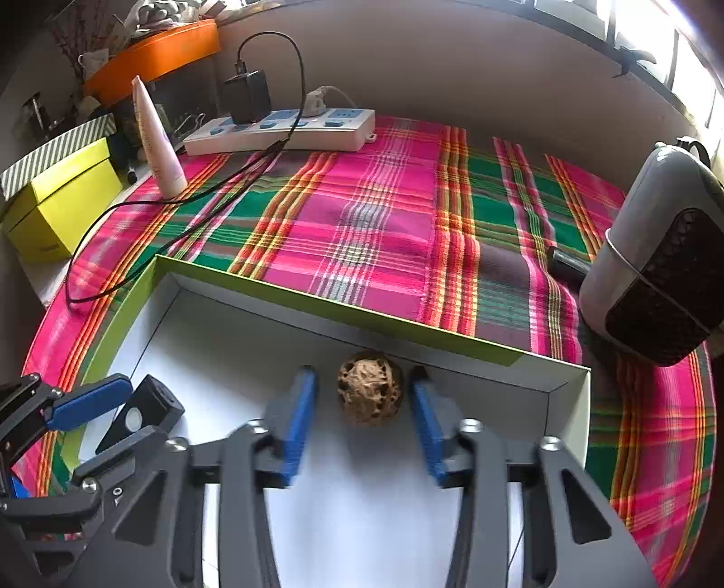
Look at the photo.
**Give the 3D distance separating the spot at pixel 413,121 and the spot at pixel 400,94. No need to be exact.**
~91 mm

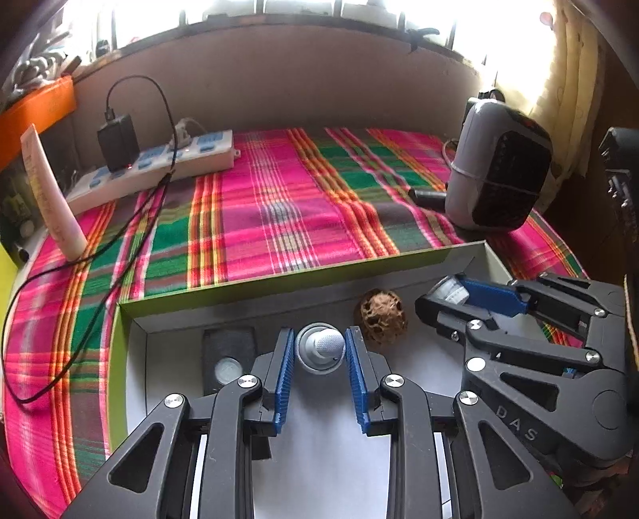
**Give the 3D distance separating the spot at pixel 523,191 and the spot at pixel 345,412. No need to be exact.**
~241 mm

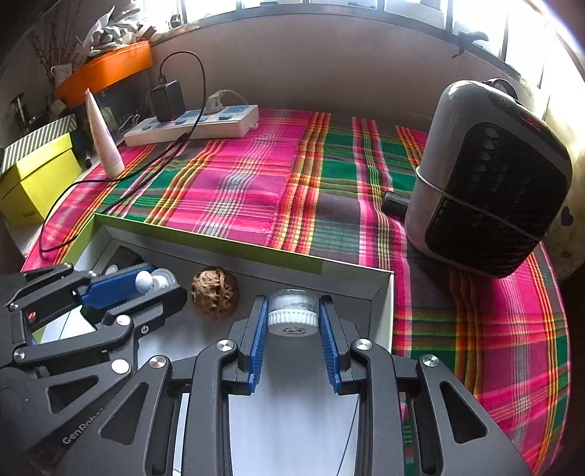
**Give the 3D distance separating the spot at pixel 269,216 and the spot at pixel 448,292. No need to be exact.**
~154 mm

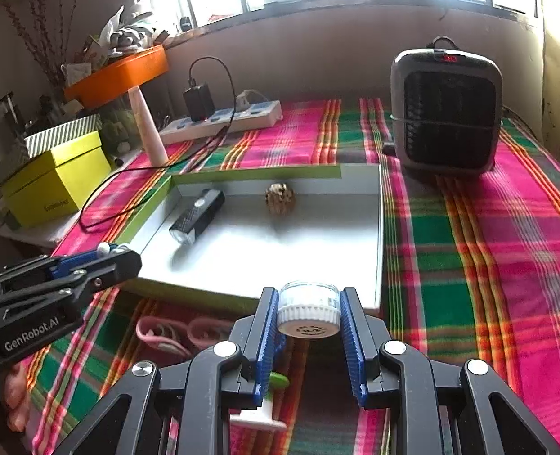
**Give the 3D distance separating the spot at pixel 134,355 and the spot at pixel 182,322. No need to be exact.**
~54 mm

